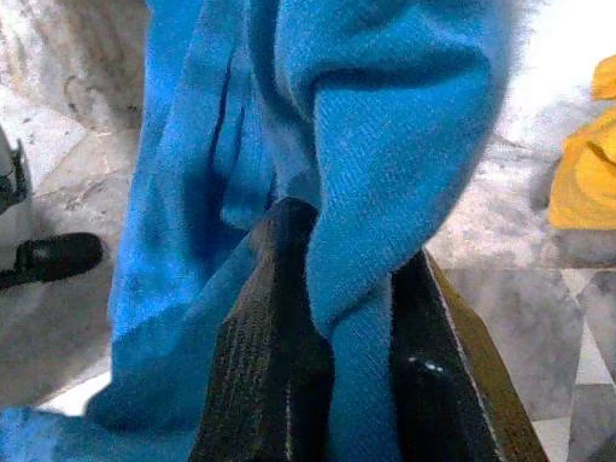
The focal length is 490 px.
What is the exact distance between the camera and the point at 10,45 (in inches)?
32.28

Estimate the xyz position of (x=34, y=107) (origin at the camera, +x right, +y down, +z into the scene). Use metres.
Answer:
(-0.459, -0.206, 0.797)

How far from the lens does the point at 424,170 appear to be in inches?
2.26

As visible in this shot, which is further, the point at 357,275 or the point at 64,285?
the point at 64,285

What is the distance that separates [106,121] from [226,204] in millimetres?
797

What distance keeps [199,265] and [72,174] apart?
75.1 cm

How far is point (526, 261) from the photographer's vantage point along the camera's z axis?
1.04m

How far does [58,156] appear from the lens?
784 millimetres

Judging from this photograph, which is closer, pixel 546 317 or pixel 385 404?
pixel 385 404

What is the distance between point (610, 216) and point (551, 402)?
1.299ft

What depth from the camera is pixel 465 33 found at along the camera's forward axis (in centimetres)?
5.6

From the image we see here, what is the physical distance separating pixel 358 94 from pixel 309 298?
0.088 feet

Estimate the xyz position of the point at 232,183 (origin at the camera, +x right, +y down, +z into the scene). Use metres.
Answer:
(-0.019, -0.012, 0.122)

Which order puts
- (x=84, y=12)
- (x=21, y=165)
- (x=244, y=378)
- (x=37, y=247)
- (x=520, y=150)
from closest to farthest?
1. (x=244, y=378)
2. (x=21, y=165)
3. (x=37, y=247)
4. (x=84, y=12)
5. (x=520, y=150)

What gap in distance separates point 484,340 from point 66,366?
75.1 centimetres

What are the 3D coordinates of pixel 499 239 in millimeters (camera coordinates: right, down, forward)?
(401, 17, 1030)

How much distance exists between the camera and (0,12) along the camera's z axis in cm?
83.2

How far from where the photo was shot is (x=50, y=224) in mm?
747

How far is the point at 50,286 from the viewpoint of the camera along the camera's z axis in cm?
72.0

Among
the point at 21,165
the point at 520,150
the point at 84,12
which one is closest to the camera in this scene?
the point at 21,165

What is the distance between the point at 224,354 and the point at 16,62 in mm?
948

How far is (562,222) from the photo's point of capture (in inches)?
34.08

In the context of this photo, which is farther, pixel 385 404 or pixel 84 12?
pixel 84 12
